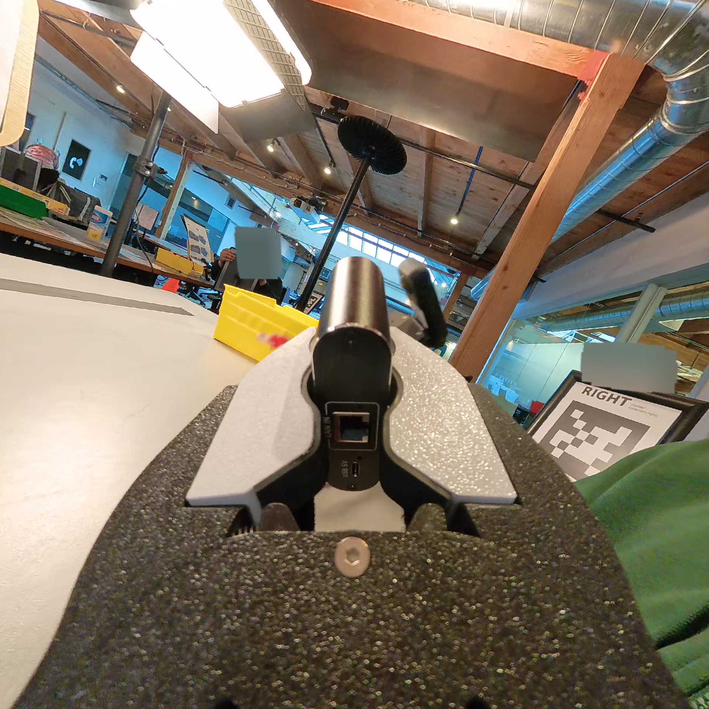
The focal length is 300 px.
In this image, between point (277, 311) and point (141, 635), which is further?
point (277, 311)

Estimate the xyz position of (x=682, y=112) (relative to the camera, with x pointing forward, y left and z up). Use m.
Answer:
(1.454, -1.602, 1.184)

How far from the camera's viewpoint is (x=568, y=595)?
48mm

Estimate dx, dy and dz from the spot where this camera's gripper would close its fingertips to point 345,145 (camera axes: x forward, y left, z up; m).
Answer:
(1.525, 0.048, 1.163)

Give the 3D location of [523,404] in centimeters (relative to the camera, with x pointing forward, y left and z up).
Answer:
(392.8, -223.6, -66.1)

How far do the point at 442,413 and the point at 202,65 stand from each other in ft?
2.831

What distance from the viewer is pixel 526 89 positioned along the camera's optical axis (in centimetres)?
186.7

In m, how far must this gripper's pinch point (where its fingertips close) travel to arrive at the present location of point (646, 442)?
0.649

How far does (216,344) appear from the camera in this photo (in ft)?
1.741

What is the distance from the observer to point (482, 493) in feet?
0.208

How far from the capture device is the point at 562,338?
14.505 feet

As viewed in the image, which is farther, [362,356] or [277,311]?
[277,311]

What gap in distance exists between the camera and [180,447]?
73 mm

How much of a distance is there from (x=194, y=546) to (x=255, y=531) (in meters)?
0.014

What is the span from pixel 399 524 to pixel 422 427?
22.9 centimetres

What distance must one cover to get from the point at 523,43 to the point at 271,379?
2660 millimetres

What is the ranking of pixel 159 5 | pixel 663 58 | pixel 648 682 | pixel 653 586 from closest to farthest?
1. pixel 648 682
2. pixel 653 586
3. pixel 159 5
4. pixel 663 58

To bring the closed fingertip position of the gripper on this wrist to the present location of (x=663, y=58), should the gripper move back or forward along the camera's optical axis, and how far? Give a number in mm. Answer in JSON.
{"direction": "forward", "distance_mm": 1154}

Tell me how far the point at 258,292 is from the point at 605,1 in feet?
7.433

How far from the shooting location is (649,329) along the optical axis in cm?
368.0

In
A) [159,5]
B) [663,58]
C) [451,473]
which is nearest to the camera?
[451,473]

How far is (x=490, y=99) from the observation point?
1923 mm

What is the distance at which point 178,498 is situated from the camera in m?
0.062

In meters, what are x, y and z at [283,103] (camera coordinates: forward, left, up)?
(0.629, 0.150, 0.531)

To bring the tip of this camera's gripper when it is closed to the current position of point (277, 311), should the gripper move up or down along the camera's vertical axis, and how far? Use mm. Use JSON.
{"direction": "up", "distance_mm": 66}

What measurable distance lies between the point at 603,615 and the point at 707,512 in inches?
11.07
